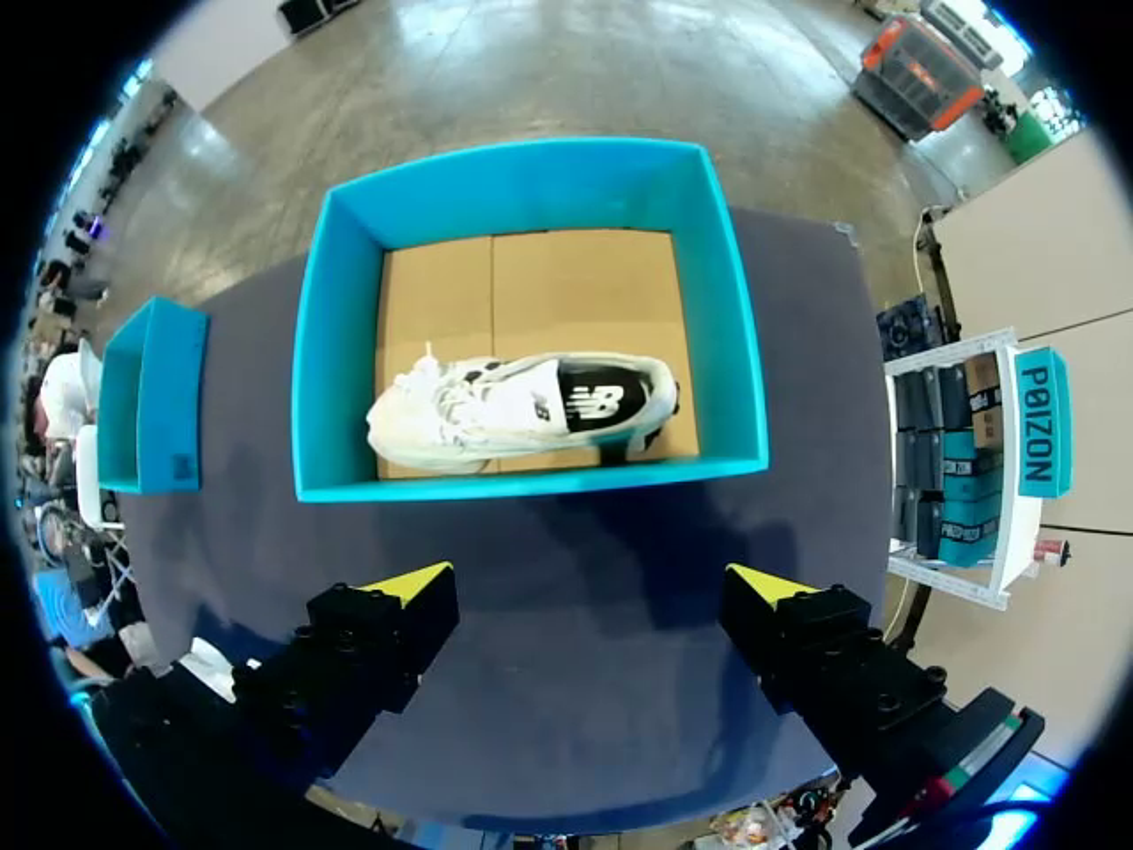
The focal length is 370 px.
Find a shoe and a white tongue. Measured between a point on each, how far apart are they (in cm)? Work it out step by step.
Shoe: pixel (454, 417), depth ≈ 28.7 cm
White tongue: pixel (524, 402), depth ≈ 27.2 cm
Gap across the image ≈ 6.2 cm
Depth gap = 28.7 − 27.2 = 1.5 cm
Distance = √(gap across the image² + depth gap²) = √(6.2² + 1.5²) = 6.4 cm
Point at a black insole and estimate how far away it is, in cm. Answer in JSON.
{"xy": [604, 397], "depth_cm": 33.4}
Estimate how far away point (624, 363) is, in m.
0.298
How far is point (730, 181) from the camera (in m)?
1.267
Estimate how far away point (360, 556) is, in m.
0.366
